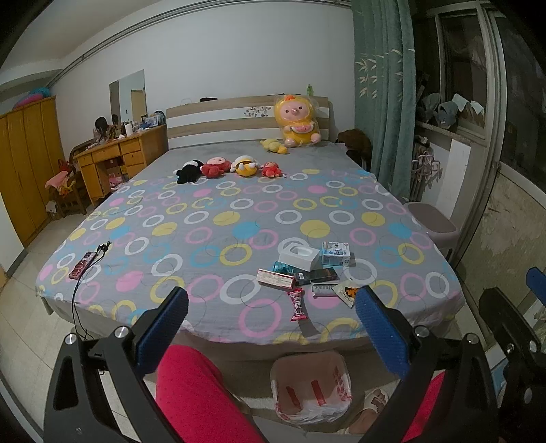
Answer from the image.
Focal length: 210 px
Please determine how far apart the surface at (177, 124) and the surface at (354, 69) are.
about 1993 millimeters
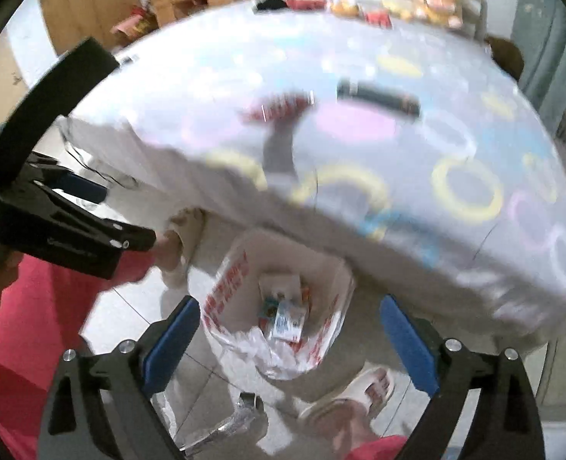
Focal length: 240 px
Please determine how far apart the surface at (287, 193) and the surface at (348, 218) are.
about 67 millimeters
